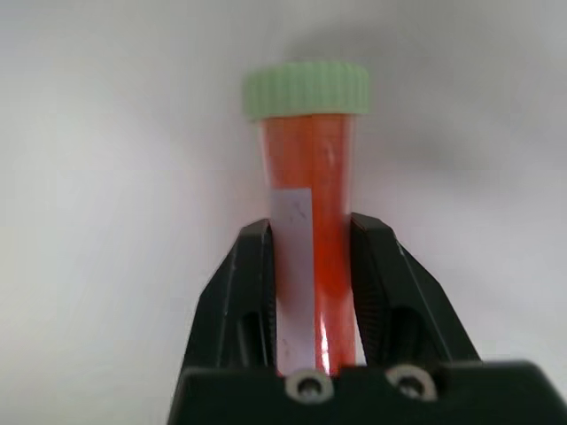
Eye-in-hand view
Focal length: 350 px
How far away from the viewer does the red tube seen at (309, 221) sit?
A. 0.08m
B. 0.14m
A. 0.08m
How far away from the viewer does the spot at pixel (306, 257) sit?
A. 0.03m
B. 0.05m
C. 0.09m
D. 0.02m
C. 0.09m
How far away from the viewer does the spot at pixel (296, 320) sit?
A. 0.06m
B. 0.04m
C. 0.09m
C. 0.09m
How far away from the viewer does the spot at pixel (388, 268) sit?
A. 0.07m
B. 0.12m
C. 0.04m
A. 0.07m
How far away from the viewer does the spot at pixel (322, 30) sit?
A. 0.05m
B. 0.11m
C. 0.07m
B. 0.11m
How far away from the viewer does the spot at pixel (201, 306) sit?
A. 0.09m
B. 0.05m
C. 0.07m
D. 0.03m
C. 0.07m
